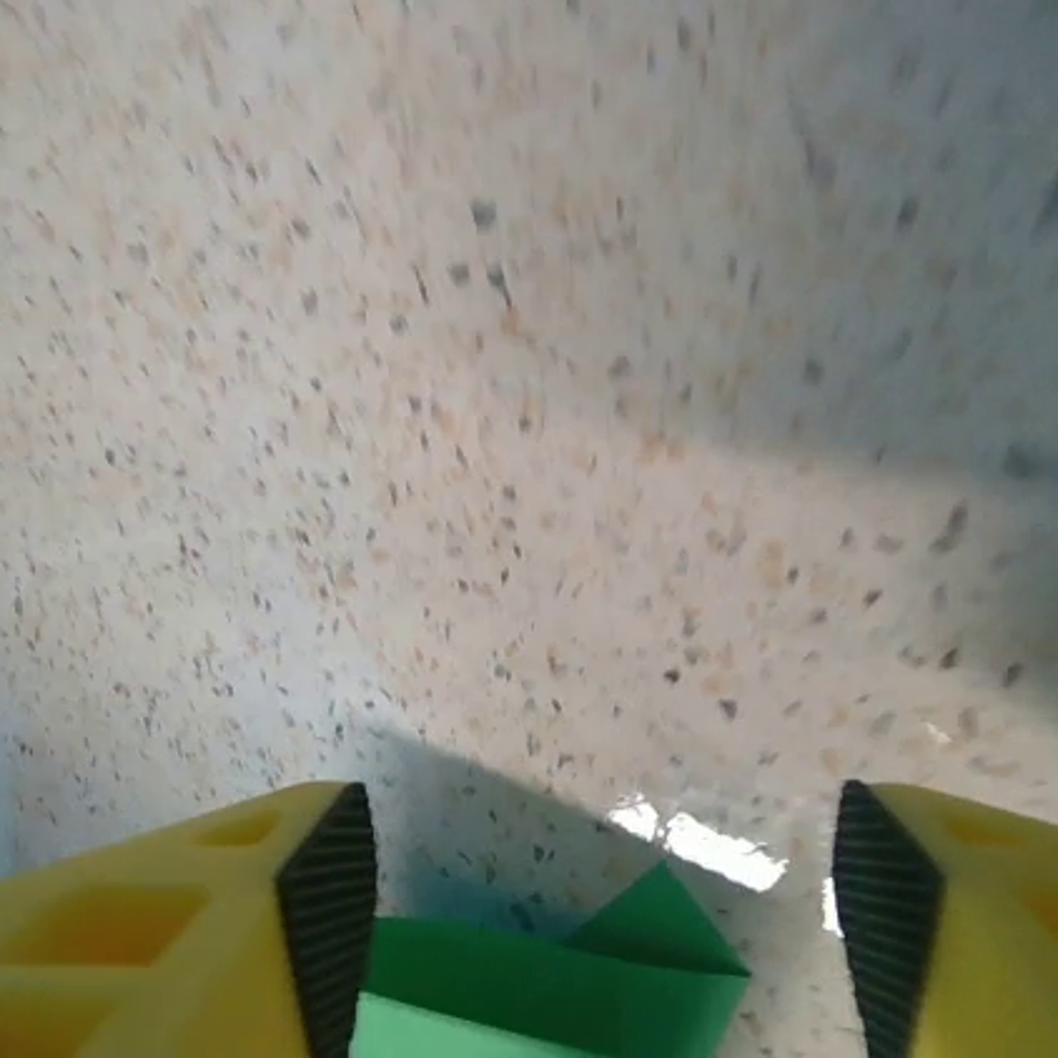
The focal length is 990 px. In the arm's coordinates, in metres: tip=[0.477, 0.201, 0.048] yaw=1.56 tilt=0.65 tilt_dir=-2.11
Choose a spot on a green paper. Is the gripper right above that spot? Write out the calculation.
Green paper: pixel (645, 984)
Spot straight below the gripper: (758, 710)
Error right in the image ≈ -0.014 m
Error up in the image ≈ -0.041 m
Image right, in the arm's axes = (cos(yaw), sin(yaw)) = (cos(1.56), sin(1.56)) = (0.011, 1.000)
Image up, in the arm's axes = (-sin(yaw), cos(yaw)) = (-1.000, 0.011)
Move = error right × image right + error up × image up = -0.014 × (0.011, 1.000) + (-0.041) × (-1.000, 0.011) = (0.041, -0.014) m
Goal = tip + move = (0.477, 0.201) + (0.041, -0.014) = (0.518, 0.187) m
Length of the move = √(0.041² + (-0.014)²) = 0.043 m
Lined up (within 0.02 m)? 0.043 ≥ 0.02, so no
